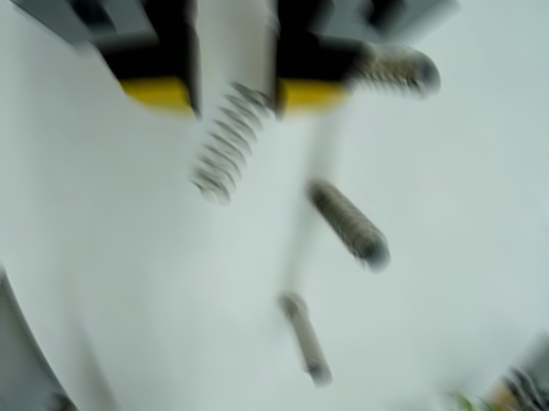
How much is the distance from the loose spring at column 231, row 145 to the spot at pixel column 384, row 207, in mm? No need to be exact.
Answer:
102
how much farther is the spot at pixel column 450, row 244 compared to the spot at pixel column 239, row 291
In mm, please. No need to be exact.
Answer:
30
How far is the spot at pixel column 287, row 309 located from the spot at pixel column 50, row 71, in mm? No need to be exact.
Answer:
201
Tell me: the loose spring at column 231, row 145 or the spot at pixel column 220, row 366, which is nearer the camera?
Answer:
loose spring at column 231, row 145
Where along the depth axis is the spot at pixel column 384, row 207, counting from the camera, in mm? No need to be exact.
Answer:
176
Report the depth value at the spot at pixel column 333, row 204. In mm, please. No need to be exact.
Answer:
141
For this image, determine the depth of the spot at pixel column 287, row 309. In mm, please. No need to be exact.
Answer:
188
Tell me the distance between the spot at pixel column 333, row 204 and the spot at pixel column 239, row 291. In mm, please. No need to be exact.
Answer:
83
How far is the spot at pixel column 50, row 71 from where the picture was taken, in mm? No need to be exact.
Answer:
100
